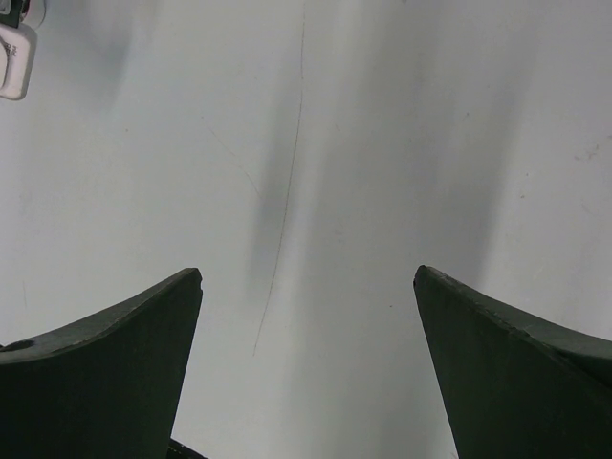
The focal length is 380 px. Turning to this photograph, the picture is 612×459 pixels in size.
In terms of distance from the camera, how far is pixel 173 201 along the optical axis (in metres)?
0.29

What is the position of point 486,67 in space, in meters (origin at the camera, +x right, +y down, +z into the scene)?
(0.101, -0.094, 0.212)

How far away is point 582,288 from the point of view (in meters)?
0.20

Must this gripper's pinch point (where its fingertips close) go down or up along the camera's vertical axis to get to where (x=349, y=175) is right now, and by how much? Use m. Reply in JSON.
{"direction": "up", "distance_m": 0.053}

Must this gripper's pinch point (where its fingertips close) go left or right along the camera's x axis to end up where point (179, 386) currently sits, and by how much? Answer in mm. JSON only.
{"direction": "left", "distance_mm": 43}

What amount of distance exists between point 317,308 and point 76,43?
1.032 feet

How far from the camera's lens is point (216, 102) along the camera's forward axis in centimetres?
27.6

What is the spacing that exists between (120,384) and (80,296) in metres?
0.29

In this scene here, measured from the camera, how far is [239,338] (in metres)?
0.27

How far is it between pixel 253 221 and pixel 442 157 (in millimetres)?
132

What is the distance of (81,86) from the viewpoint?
0.33 metres

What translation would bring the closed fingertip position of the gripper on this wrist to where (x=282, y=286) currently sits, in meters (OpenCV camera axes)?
(-0.018, 0.021, 0.111)

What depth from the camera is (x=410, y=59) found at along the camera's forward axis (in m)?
0.23

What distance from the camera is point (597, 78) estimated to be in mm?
193

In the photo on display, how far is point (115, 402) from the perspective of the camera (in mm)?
85

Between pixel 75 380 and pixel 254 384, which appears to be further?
pixel 254 384

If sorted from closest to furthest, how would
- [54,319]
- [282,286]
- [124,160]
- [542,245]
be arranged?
[542,245]
[282,286]
[124,160]
[54,319]

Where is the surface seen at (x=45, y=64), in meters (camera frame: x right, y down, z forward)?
(-0.247, -0.156, 0.344)

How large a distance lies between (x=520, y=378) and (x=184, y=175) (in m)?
0.27

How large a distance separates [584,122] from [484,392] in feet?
0.57

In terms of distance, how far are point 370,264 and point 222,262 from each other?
111 mm

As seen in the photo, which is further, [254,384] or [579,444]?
[254,384]

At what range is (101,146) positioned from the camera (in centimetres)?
32.0

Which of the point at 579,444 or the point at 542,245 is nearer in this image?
the point at 579,444

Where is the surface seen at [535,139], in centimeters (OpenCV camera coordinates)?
(12.4, -5.1, 20.3)

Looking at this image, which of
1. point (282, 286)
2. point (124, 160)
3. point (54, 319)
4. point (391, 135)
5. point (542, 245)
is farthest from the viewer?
point (54, 319)

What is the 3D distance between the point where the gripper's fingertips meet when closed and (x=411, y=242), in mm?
102
